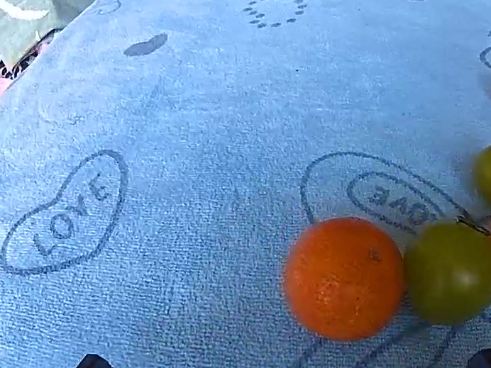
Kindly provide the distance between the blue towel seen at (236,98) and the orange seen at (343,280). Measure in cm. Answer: Around 15.1 cm
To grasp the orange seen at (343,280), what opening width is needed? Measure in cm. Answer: Around 3.7 cm
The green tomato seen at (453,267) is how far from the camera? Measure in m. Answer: Around 0.129 m
